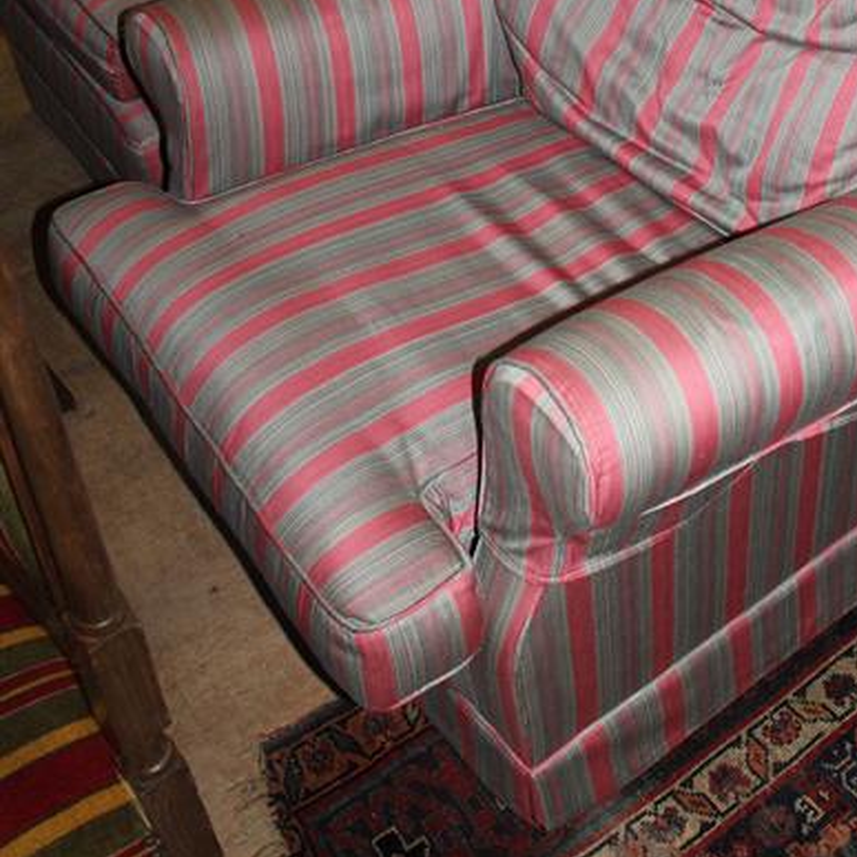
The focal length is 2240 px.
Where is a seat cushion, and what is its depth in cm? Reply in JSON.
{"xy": [355, 355], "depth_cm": 244.9}
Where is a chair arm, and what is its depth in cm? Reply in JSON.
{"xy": [771, 339], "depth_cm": 220.4}
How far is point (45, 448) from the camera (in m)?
2.034
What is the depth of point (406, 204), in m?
2.689
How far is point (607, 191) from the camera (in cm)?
270.5
